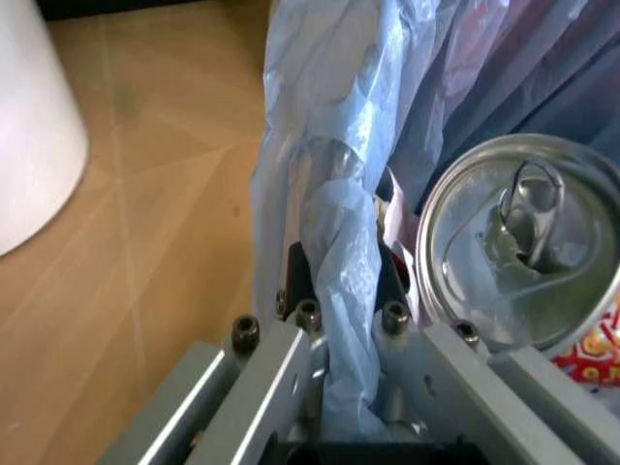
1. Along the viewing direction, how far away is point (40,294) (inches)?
roughly 19 inches
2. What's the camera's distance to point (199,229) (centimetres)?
roughly 56 centimetres
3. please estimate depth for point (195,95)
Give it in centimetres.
roughly 71 centimetres
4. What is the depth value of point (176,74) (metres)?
roughly 0.73 metres
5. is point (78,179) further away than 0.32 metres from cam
yes
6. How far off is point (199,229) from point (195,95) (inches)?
roughly 11 inches
